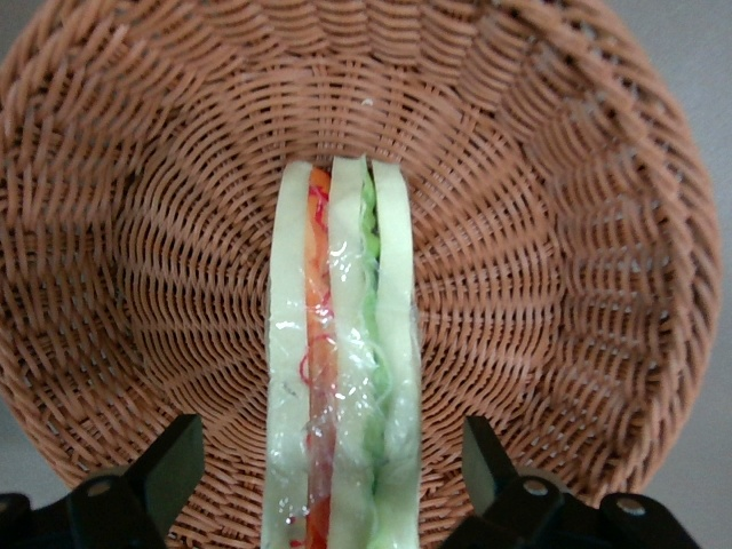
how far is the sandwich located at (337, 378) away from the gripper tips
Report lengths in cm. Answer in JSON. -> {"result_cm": 3.4}
